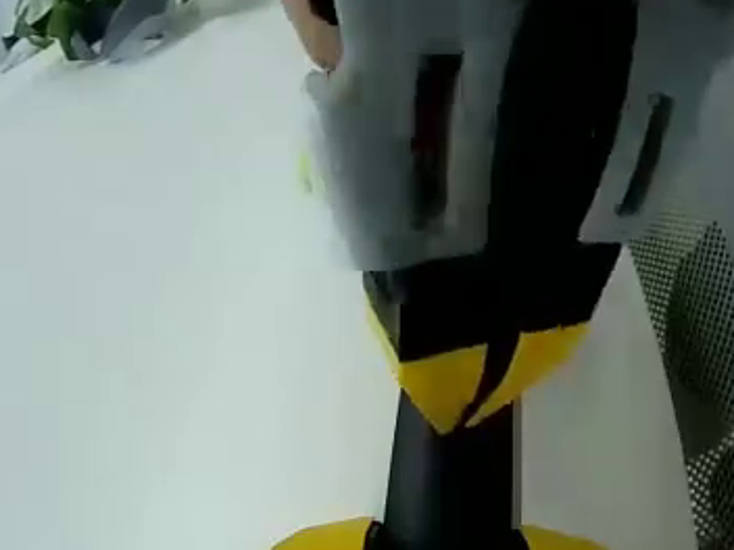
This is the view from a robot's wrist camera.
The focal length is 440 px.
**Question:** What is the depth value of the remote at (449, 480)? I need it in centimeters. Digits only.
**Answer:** 11.6

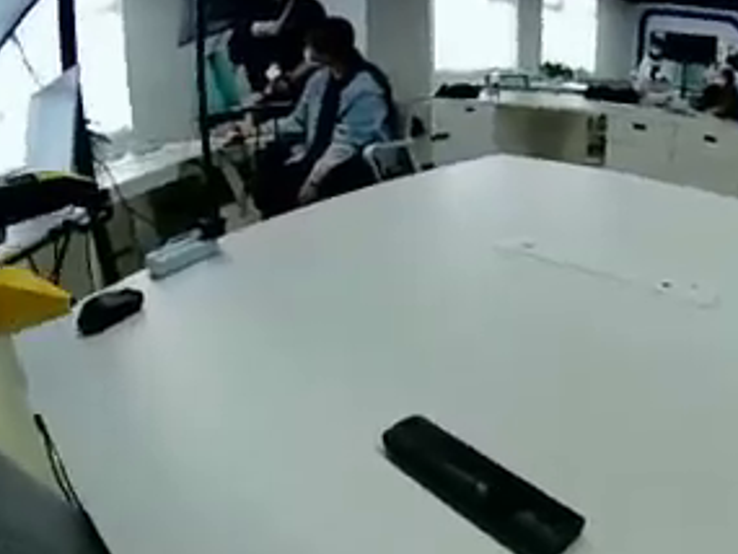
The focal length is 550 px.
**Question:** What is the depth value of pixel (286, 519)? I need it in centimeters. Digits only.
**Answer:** 31.9

